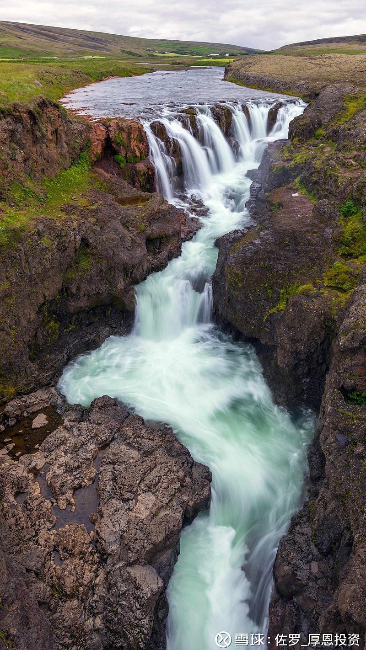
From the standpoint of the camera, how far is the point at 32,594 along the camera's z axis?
7367mm

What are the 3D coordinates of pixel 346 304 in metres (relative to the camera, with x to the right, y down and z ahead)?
(5.07, -0.63, 11.30)

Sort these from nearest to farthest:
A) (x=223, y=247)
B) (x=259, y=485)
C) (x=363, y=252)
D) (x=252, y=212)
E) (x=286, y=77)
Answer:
(x=259, y=485) → (x=363, y=252) → (x=223, y=247) → (x=252, y=212) → (x=286, y=77)

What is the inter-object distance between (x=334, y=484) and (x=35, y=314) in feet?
36.0

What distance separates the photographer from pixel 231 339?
51.4ft

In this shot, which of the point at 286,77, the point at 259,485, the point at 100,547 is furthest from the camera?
the point at 286,77

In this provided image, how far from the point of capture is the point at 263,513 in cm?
1022

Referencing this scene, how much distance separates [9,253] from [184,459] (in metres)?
8.76

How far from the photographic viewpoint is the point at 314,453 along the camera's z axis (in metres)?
10.6

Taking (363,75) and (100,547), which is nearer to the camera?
(100,547)

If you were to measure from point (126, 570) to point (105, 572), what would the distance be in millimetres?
476

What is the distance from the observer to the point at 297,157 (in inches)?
795

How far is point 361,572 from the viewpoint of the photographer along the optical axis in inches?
252

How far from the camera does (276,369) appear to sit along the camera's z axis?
1307 centimetres

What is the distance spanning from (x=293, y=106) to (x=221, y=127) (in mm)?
9675

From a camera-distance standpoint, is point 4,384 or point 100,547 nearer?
point 100,547

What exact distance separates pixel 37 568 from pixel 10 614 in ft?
5.87

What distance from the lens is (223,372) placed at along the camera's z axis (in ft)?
46.8

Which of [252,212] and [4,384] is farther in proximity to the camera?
[252,212]

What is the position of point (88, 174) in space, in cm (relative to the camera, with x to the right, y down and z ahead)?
(-479, -766, 1852)

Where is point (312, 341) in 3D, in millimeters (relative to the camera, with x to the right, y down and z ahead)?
(4167, 537, 11680)

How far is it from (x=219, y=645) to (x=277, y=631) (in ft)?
4.71

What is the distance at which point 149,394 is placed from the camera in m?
13.3
